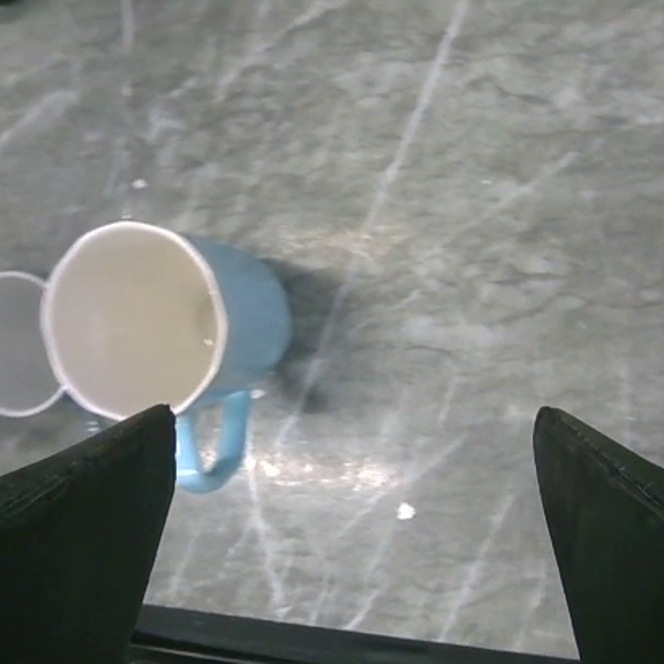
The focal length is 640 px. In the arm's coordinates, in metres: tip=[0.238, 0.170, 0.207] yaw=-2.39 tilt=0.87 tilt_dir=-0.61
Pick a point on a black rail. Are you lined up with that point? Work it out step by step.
Black rail: at (332, 656)
Going straight down, the gripper lands at: (460, 368)
Offset right in the picture ≈ -0.073 m
Offset up in the picture ≈ -0.169 m
Picture right, in the arm's axes = (cos(yaw), sin(yaw)) = (cos(-2.39), sin(-2.39)) = (-0.731, -0.683)
Picture up, in the arm's axes = (-sin(yaw), cos(yaw)) = (0.683, -0.731)
Move = offset right × picture right + offset up × picture up = -0.073 × (-0.731, -0.683) + (-0.169) × (0.683, -0.731) = (-0.062, 0.173) m
Goal = tip + move = (0.238, 0.170) + (-0.062, 0.173) = (0.176, 0.343) m
Distance to move = √((-0.062)² + 0.173²) = 0.184 m
Lined up (within 0.02 m)? 0.184 ≥ 0.02, so no
